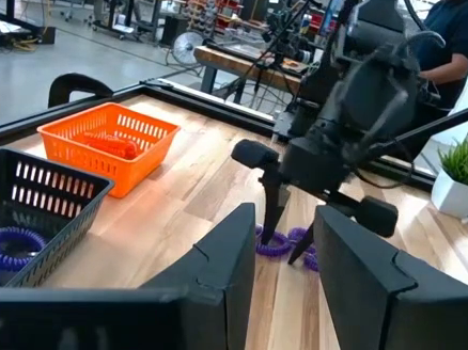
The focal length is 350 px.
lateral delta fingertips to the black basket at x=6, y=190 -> To line the gripper up with the black basket, it needs to move 25.5 cm to the left.
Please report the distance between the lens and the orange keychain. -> Seen from the camera, the orange keychain lies at a depth of 45.9 cm.
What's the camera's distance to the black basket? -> The z-distance from the camera to the black basket is 33.0 cm.
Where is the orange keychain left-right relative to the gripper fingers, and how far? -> The arm's lateral step to align the jaws with the orange keychain is 22.2 cm to the left.
